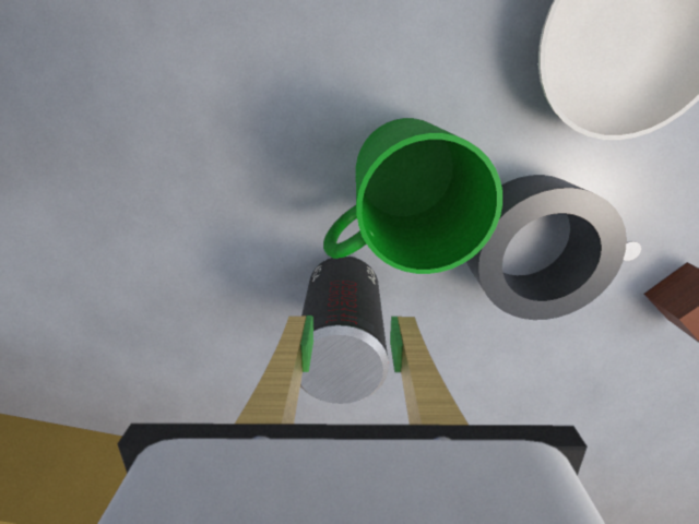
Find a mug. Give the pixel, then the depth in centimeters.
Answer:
[419, 199], 32.8 centimeters

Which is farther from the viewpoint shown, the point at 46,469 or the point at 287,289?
the point at 46,469

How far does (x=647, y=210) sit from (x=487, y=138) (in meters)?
0.159

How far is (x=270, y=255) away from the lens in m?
0.356

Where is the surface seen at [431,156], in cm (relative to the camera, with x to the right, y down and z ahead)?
(6.7, -8.6, 31.4)

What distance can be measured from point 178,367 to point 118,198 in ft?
0.609

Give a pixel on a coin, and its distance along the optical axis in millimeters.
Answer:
[631,250], 348 millimeters

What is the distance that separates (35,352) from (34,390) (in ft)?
0.182

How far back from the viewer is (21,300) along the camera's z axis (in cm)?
37.8

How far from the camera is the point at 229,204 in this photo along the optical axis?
33.6 cm

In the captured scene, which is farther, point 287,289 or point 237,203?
point 287,289

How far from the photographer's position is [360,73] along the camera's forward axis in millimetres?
293

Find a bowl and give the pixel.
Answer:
[619,63]

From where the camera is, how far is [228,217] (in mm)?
341

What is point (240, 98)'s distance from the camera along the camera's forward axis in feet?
0.986

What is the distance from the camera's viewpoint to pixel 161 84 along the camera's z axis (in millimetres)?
297

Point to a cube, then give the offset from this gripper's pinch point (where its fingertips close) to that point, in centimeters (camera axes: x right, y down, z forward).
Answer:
(679, 298), offset (29.0, 1.0, 21.2)

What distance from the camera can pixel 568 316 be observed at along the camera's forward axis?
0.380 m

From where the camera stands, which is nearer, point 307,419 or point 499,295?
point 499,295

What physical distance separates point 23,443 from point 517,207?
55.0cm

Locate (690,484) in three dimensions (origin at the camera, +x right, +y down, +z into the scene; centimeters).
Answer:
(42.5, 27.7, 47.9)

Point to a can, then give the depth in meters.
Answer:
(345, 332), 0.246 meters
